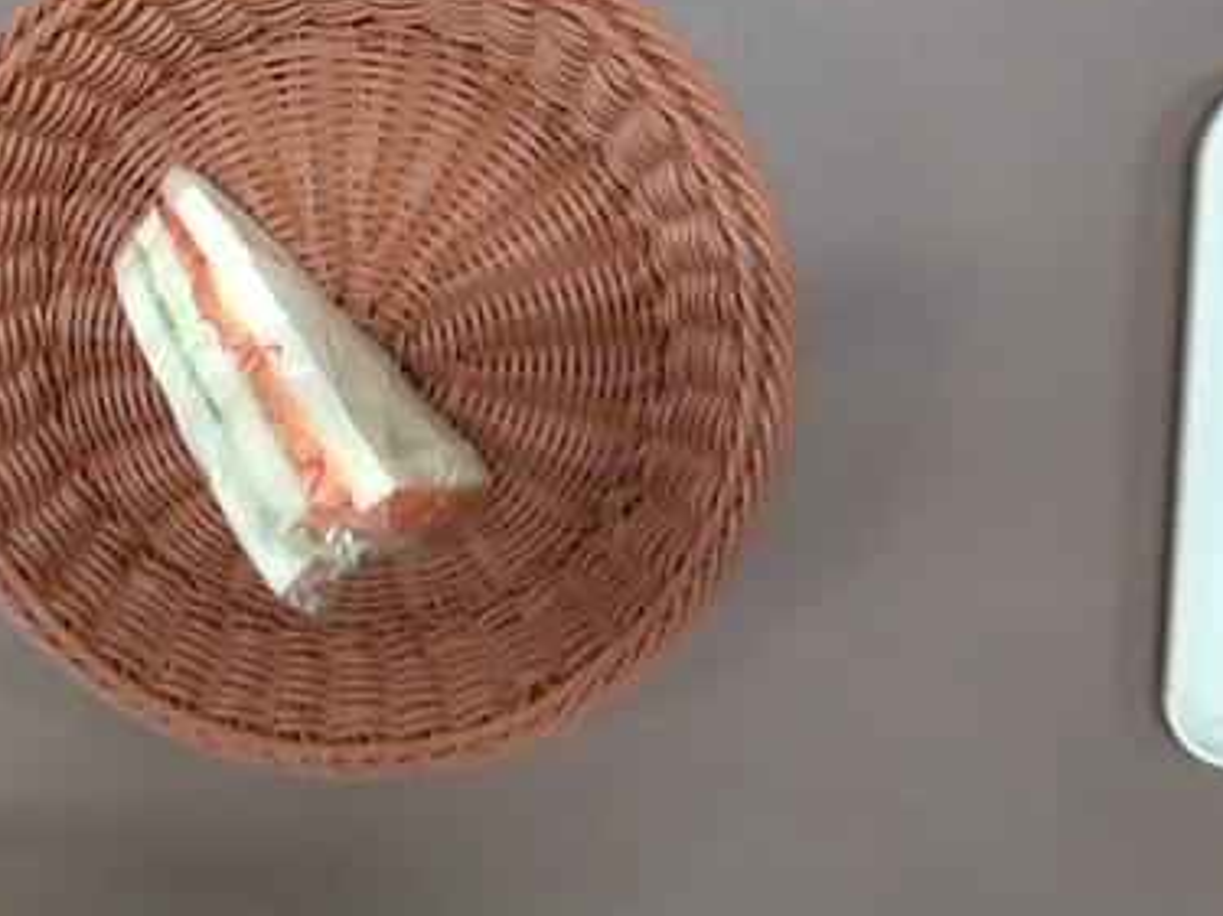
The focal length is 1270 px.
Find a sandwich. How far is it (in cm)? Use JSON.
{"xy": [288, 389], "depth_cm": 36.5}
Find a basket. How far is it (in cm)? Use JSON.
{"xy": [644, 174], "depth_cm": 41.3}
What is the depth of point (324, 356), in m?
0.370
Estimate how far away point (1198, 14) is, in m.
0.410
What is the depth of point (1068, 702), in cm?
49.6
